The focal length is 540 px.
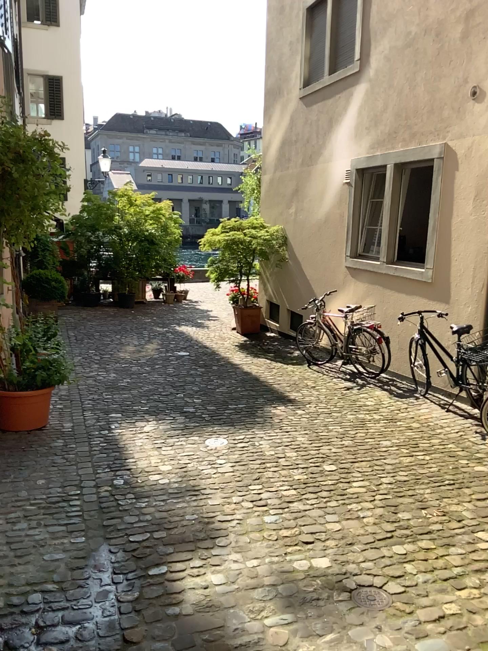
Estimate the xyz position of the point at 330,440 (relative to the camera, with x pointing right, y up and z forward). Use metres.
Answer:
(0.72, -0.99, 4.60)

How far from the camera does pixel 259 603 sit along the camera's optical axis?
2.49 meters

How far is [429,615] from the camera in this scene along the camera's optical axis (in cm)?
240

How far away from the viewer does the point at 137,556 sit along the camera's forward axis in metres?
2.82

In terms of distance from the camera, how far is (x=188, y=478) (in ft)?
12.5

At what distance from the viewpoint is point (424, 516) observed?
331 cm

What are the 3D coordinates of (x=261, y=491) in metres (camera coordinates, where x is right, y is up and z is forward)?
(0.11, -1.12, 3.63)

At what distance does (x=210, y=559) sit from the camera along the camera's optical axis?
111 inches

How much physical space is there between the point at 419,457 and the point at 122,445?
236 centimetres

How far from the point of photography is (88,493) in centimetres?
351

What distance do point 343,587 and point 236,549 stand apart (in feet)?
1.98

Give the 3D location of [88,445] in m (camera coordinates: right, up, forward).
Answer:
(-1.25, -0.97, 4.33)

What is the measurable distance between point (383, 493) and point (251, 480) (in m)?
0.90

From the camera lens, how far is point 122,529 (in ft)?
10.1

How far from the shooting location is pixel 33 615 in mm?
2352
